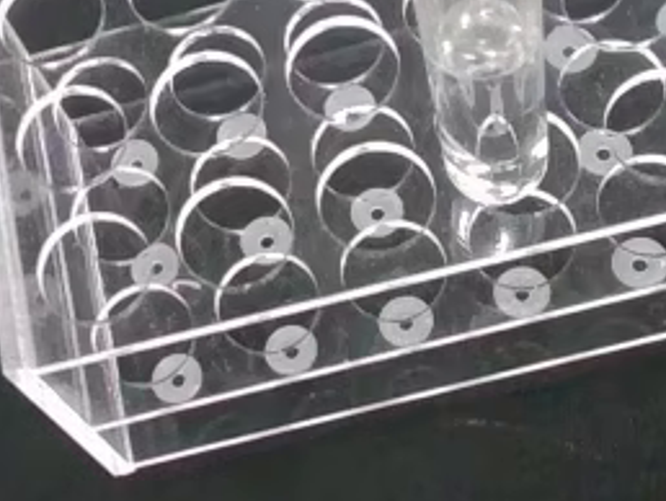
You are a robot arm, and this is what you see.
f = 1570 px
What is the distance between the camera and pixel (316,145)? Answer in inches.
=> Around 12.8 inches.
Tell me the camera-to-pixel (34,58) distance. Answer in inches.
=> It's 12.5 inches away.
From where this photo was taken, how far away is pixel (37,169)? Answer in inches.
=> Pixel (37,169) sits about 10.9 inches away.
